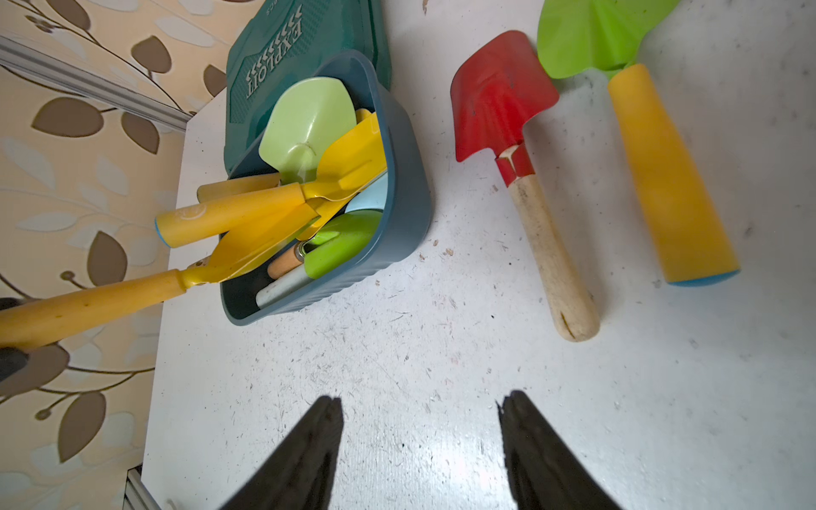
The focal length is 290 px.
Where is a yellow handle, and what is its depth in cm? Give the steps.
Pixel: (695, 252)
Edge pixels: (617, 74), (705, 278)
Size in pixels = √((705 - 617)² + (278 - 74)²) = 222 px
True size ≈ 10.0 cm
Depth = focal length × true size / size in pixels = 290 × 10.0 / 222 = 13.1 cm
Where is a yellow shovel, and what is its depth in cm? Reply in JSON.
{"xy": [239, 253], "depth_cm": 21.3}
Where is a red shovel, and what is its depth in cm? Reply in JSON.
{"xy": [502, 89], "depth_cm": 18.3}
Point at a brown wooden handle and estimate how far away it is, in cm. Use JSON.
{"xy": [573, 310], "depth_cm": 15.0}
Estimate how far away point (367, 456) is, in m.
0.24
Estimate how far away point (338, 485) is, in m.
0.26
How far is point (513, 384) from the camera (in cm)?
18.3
